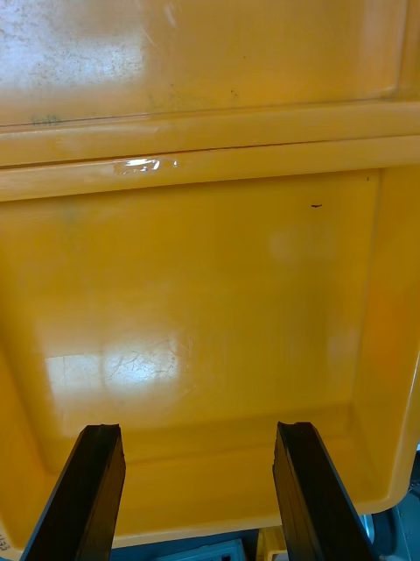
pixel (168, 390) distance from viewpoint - 306 millimetres
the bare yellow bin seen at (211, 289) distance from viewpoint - 270 millimetres
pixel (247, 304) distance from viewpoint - 278 millimetres
